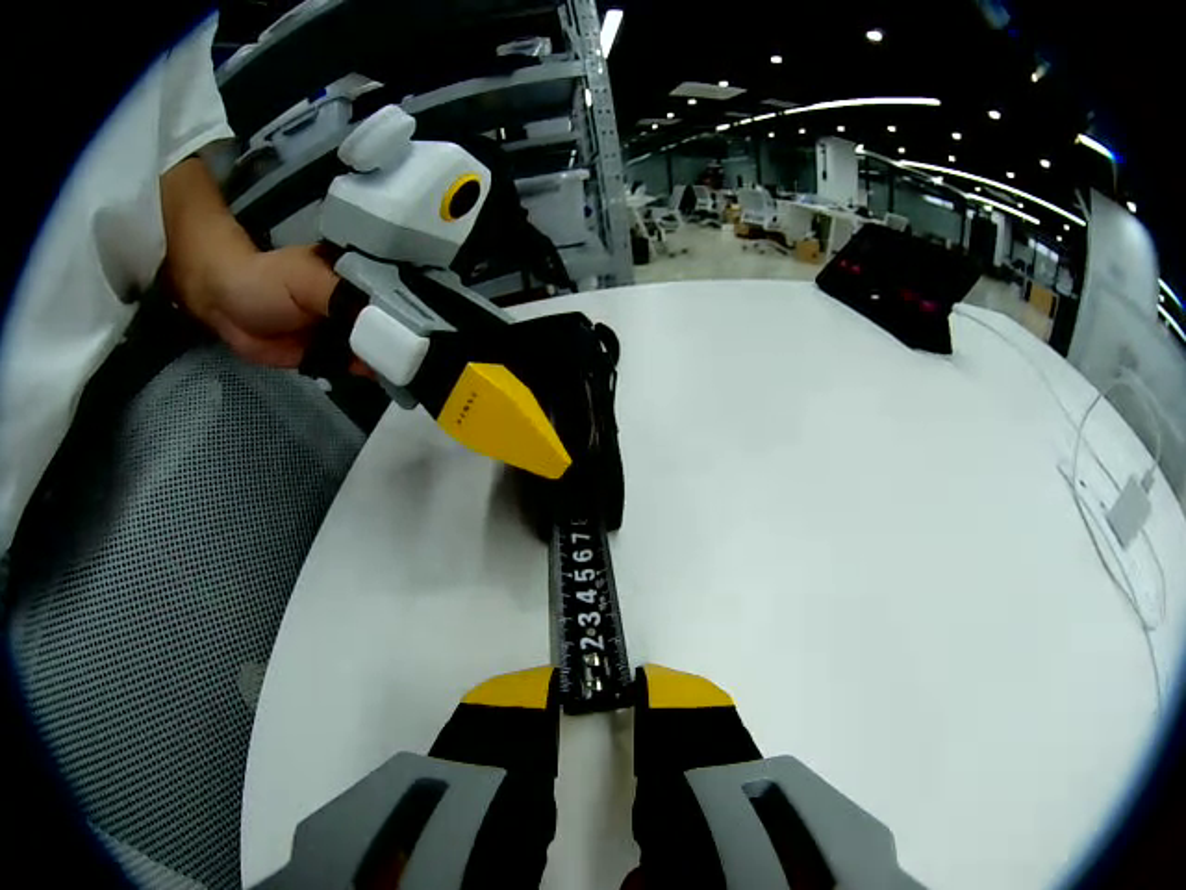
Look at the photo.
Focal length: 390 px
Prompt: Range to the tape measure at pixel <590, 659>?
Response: approximately 4.4 inches

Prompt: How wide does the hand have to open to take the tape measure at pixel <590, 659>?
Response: approximately 0.9 inches

